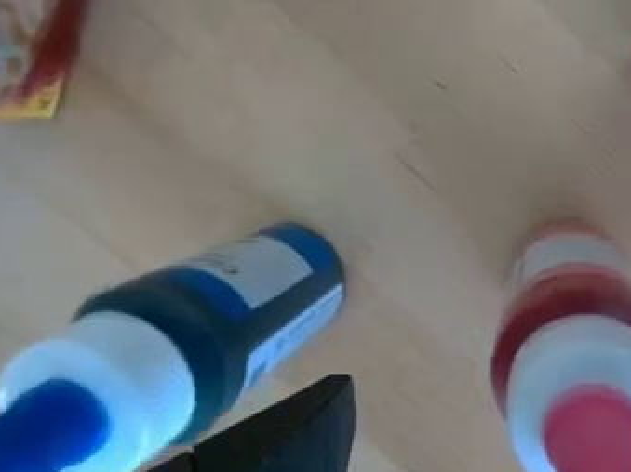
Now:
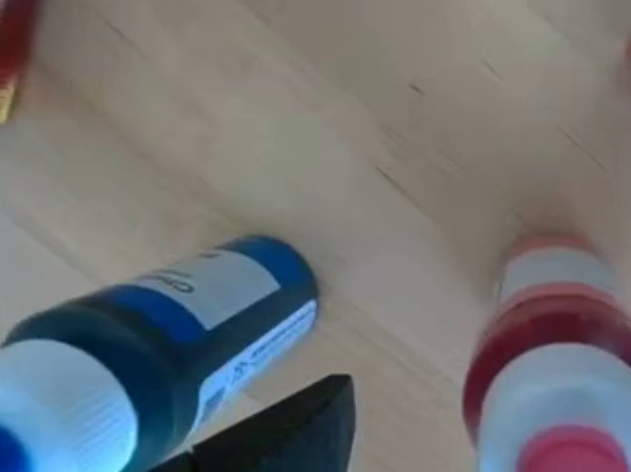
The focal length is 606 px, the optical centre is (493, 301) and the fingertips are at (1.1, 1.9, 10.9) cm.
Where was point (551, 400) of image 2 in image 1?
[574, 363]
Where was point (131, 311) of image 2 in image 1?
[186, 288]
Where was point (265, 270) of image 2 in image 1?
[298, 255]
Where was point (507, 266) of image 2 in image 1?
[525, 251]
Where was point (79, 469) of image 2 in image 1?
[150, 427]
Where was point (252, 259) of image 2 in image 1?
[287, 245]
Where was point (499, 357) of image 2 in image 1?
[525, 330]
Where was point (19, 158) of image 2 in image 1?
[64, 152]
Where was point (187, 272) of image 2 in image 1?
[230, 255]
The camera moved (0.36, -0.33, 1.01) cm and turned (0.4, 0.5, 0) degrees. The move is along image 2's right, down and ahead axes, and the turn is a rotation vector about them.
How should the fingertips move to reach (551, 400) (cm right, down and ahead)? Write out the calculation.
In image 1: (574, 363)
Lens distortion: small
With the camera's turn undone = (574, 363) rotated by (-0.4, -0.5, 0) degrees = (569, 367)
Parallax in y = 367 - 400 = -33 px
Pixels from centre = 367 - 301 = 66 px
Depth = (focal length * move down - pixels from centre * move ahead) / parallax = (606 * (-0.33) - 66 * 1.01) / (-33) = (-199.98 - 66.66) / (-33) = -266.64 / (-33) = 8.1 cm
Right of the camera = (x - centre x) * depth / focal length = (551 - 493) * 8.1 / 606 = 0.8 cm
Down from the camera = (y - centre y) * depth / focal length = (400 - 301) * 8.1 / 606 = 1.3 cm
From the fingertips = (right, down, depth) - fingertips = (0.8, 1.3, 8.1) - (1.1, 1.9, 10.9) = (-0.3, -0.6, -2.8) cm
If I closed now, would that point be between the fingertips? maybe
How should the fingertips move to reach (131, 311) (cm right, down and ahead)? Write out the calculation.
In image 1: (186, 288)
Lens distortion: small
With the camera's turn undone = (186, 288) rotated by (-0.4, -0.5, 0) degrees = (179, 292)
Parallax in x = 179 - 131 = 48 px
Pixels from centre = 179 - 493 = -314 px
Depth = (focal length * move right - pixels from centre * move ahead) / parallax = (606 * 0.36 - (-314) * 1.01) / 48 = (218.16 - (-317.14)) / 48 = 535.3 / 48 = 11.2 cm
Right of the camera = (x - centre x) * depth / focal length = (131 - 493) * 11.2 / 606 = -6.7 cm
Down from the camera = (y - centre y) * depth / focal length = (311 - 301) * 11.2 / 606 = 0.2 cm
From the fingertips = (right, down, depth) - fingertips = (-6.7, 0.2, 11.2) - (1.1, 1.9, 10.9) = (-7.8, -1.7, 0.3) cm
If I closed now, would that point be between the fingertips? no
